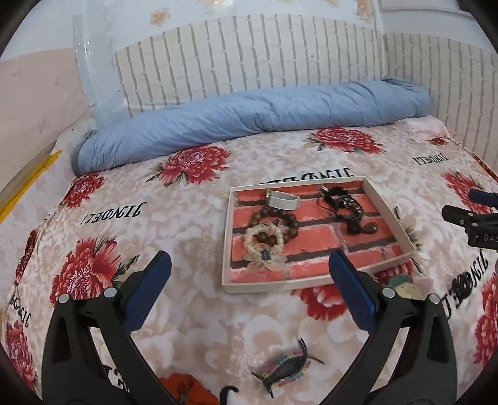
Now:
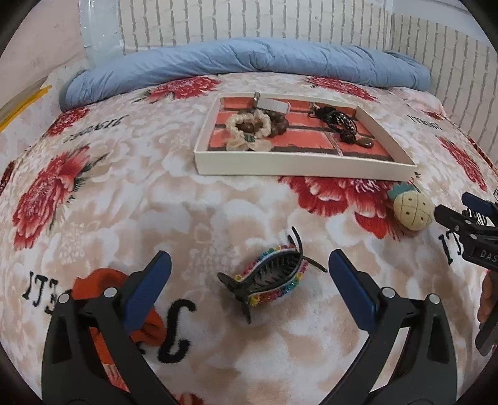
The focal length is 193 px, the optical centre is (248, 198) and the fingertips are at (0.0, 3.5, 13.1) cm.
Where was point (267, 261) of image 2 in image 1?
[284, 363]
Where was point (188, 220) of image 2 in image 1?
[225, 333]
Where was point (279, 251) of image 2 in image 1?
[291, 357]
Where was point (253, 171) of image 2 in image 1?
[271, 290]
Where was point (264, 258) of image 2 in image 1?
[281, 362]
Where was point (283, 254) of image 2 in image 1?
[293, 358]
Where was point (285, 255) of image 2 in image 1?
[295, 358]
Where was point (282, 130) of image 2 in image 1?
[294, 235]
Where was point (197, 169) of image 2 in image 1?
[225, 290]
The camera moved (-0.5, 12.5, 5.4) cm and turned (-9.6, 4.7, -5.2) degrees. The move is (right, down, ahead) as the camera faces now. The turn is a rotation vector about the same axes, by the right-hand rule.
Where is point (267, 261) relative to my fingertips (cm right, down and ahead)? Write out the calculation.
Same point in image 1: (284, 363)
Lens distortion: too large to triangulate
Depth by eye ≈ 14.9 cm
Right of the camera = (x - centre x) × depth / focal length = (267 - 248) × 14.9 / 193 = 1.5 cm
Down from the camera = (y - centre y) × depth / focal length = (261 - 198) × 14.9 / 193 = 4.9 cm
Offset = (right, down, depth) - fingertips = (1.5, 4.9, 14.9) - (0.0, 3.5, 13.1) = (1.5, 1.4, 1.8) cm
If I closed now, would that point be between the fingertips? no
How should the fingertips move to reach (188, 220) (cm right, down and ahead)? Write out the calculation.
Same point in image 1: (225, 333)
Lens distortion: too large to triangulate
Depth by eye ≈ 19.1 cm
Right of the camera ≈ -6.2 cm
Down from the camera ≈ 2.2 cm
Offset = (right, down, depth) - fingertips = (-6.2, 2.2, 19.1) - (0.0, 3.5, 13.1) = (-6.2, -1.3, 6.0) cm
If I closed now, would that point be between the fingertips? no
